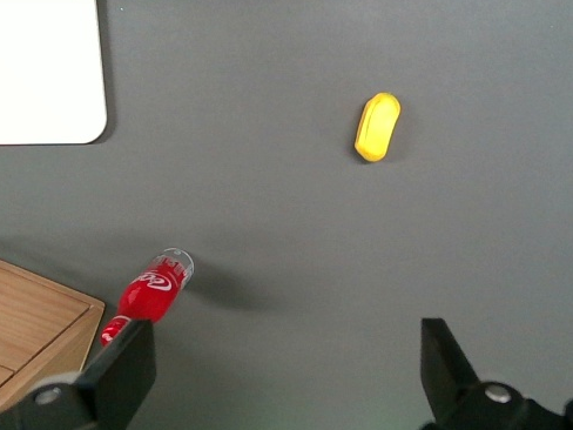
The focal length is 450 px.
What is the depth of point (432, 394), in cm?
12.0
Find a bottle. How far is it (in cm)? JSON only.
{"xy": [153, 291], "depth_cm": 50.3}
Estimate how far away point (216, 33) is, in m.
0.550
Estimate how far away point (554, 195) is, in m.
0.590
